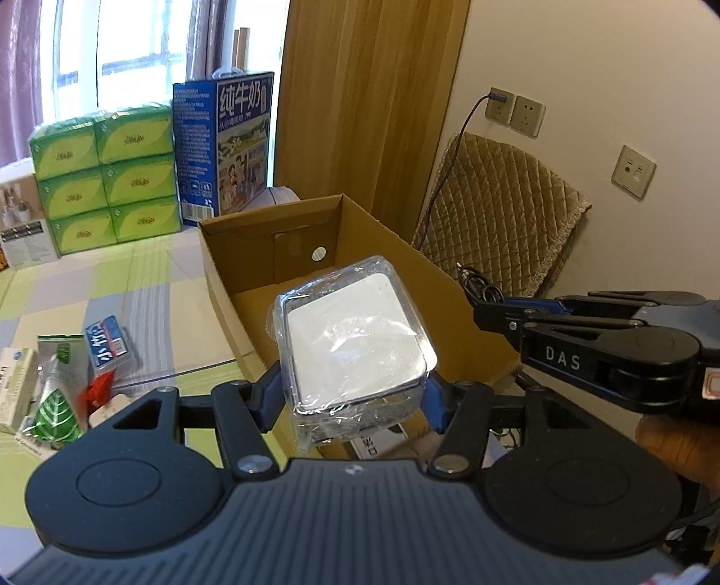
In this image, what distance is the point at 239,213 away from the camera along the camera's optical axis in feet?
1.304

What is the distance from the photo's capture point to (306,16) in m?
0.524

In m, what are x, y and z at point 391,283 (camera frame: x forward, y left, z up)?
(0.151, -0.017, 0.001)

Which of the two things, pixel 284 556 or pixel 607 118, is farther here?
pixel 607 118

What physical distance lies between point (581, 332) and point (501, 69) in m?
0.832

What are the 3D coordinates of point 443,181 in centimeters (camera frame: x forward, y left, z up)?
(86.1, -24.5, 28.5)

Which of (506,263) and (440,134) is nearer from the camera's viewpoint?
(506,263)

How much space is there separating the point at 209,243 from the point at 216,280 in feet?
0.333

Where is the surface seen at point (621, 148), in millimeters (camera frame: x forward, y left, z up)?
(477, -547, 281)

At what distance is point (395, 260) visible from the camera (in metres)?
0.415

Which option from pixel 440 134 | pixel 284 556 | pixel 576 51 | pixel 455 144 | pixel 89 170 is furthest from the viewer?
pixel 440 134

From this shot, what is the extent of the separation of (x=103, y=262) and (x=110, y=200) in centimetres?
11.0

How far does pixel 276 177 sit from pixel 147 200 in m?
0.325

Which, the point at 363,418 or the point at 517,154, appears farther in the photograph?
the point at 517,154

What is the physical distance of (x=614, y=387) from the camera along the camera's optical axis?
0.299ft

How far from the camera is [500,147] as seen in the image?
70.5cm

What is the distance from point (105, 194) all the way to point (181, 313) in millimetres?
270

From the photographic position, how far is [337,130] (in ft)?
2.441

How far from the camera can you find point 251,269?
457 millimetres

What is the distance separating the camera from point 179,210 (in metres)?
0.542

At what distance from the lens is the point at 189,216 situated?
22.64 inches

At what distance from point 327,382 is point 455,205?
2.660 ft

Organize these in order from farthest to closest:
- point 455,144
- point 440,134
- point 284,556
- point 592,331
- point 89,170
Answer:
point 440,134, point 455,144, point 89,170, point 592,331, point 284,556
